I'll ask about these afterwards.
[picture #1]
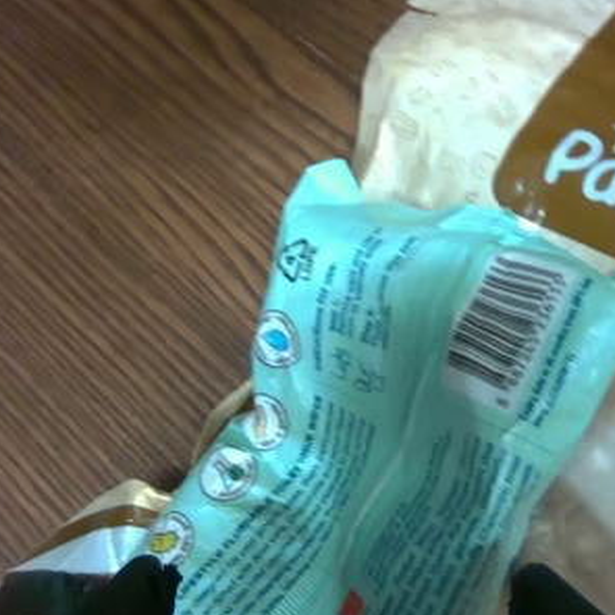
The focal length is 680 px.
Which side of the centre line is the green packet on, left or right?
right
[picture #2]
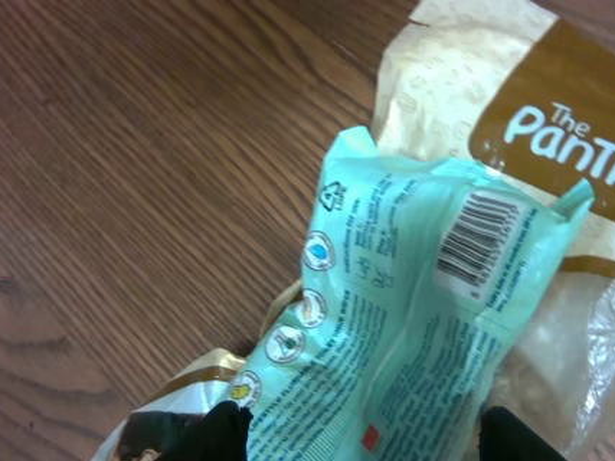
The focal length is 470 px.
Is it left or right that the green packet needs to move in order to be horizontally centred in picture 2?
left
